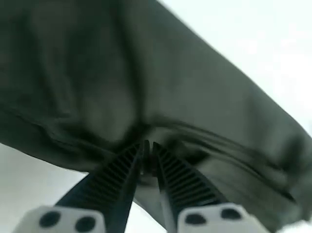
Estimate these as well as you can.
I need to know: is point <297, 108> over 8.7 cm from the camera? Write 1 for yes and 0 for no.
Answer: 1
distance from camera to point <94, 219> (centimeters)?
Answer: ~7.3 cm
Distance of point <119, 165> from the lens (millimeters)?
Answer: ~108 mm
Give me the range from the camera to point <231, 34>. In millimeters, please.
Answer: ~178 mm
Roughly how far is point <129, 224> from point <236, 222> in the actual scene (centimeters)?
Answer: ~14.7 cm
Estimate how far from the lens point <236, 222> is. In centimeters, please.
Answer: ~7.3 cm
